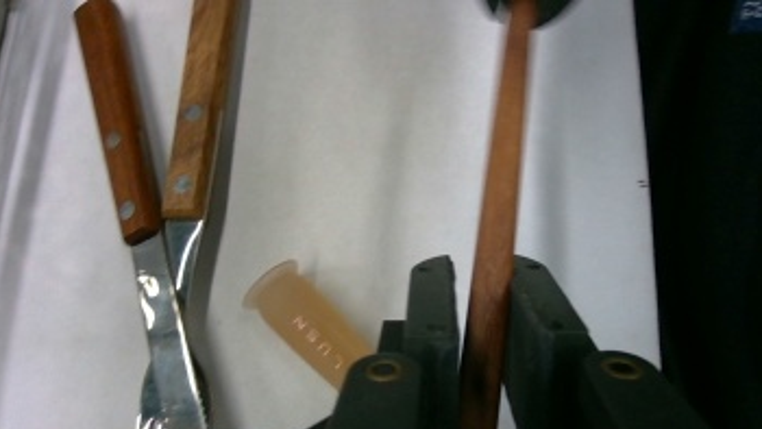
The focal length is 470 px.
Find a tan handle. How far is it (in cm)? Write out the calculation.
Pixel: (107, 38)
Opposite edges: (98, 125), (140, 115)
Span in pixels = sqrt((140 - 98)^2 + (125 - 115)^2) = 43 px
Physical span: about 1.4 cm
Depth = focal length * physical span / span in pixels = 470 * 1.4 / 43 = 15.3 cm
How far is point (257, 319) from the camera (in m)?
0.16
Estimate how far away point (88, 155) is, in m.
0.17
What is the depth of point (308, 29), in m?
0.18
